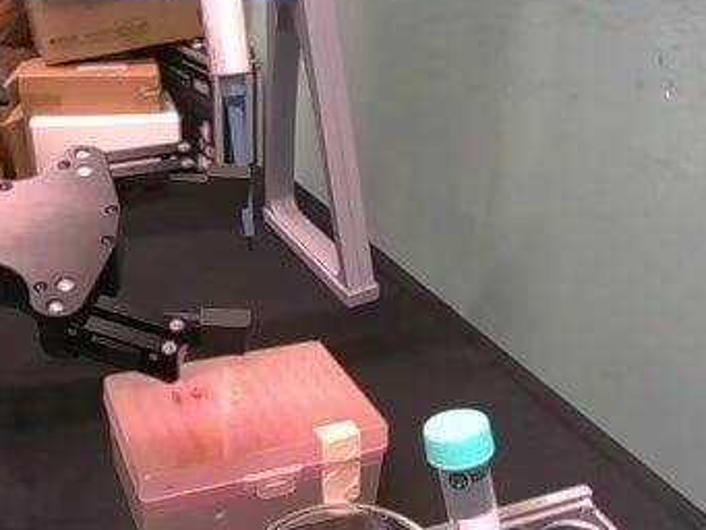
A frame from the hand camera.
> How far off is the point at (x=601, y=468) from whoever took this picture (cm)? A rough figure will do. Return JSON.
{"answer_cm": 44}
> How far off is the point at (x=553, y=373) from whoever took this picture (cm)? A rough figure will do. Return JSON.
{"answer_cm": 107}
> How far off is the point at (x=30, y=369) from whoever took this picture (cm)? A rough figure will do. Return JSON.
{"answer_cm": 47}
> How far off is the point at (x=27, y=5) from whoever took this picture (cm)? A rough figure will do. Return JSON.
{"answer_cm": 176}
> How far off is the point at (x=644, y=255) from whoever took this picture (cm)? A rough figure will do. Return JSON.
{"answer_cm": 91}
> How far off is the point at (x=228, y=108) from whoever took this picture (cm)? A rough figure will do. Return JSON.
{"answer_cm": 49}
